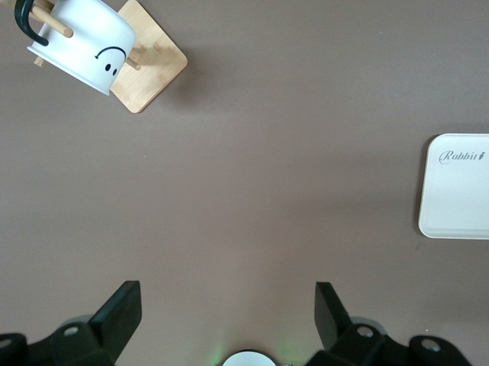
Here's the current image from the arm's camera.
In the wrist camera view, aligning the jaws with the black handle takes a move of 217 millimeters left and 215 millimeters up.
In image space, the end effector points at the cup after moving up.
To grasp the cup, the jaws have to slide left.
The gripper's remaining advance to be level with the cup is 188 millimeters.
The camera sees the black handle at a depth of 296 millimeters.
